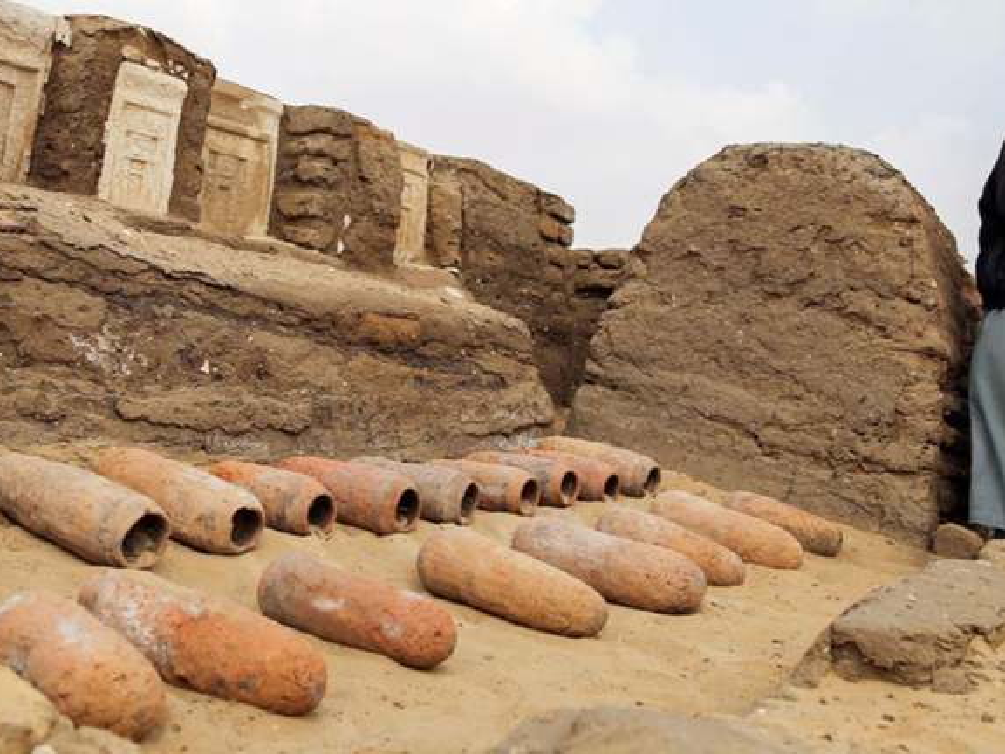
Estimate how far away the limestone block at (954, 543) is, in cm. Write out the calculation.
Edge pixels: (930, 541), (984, 541)
Actual span ~ 28.2 cm
Span in the image = 984 - 930 = 54 px
Focal length ~ 1010 px
Depth = focal length * actual span / span in the image = 1010 * 28.2 / 54 = 527.4 cm
